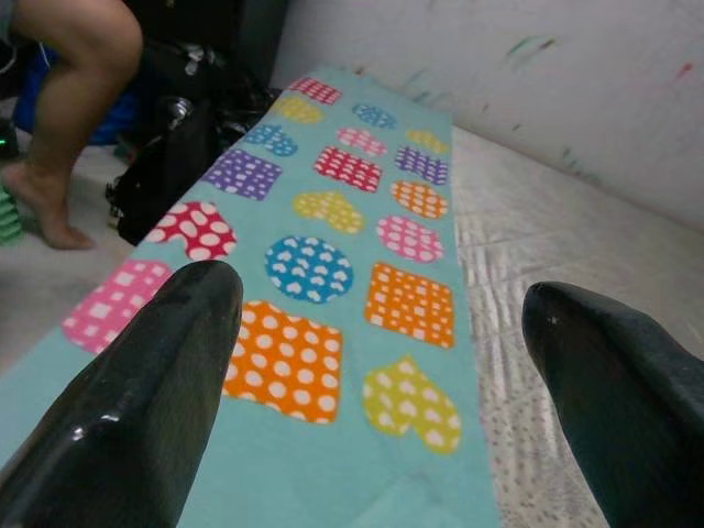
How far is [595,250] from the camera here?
41.00 inches

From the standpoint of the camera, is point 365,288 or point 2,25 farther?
point 2,25

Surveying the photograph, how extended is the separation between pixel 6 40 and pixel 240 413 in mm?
784

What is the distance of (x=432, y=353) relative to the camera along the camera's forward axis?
58.7 cm

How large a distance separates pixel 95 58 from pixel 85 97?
0.079 m

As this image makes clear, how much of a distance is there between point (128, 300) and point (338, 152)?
56.9 cm

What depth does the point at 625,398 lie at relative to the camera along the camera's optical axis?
2.66 inches

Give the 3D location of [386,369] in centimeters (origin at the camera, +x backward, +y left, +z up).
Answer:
(-53.9, -3.6, -12.6)

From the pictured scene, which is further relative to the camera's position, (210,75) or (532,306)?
(210,75)

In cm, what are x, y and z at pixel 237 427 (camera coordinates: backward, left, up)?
(-41.9, 11.3, -15.3)

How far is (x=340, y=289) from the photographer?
618mm

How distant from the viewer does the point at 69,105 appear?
81.1 centimetres

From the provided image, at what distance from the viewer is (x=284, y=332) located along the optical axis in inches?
20.71

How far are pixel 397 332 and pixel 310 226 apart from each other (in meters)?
0.227

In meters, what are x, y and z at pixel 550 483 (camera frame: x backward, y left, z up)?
(-0.505, -0.220, -0.248)

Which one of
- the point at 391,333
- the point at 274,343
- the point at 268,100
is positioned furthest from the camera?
the point at 268,100

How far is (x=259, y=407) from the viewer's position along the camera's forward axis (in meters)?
0.443

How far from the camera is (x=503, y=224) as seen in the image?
966 mm

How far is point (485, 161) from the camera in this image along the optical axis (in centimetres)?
122.7

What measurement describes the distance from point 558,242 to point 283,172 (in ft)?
2.056

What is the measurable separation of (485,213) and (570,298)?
3.044 feet

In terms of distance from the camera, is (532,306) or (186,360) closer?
(186,360)

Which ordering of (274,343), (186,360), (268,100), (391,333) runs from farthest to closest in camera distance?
(268,100), (391,333), (274,343), (186,360)
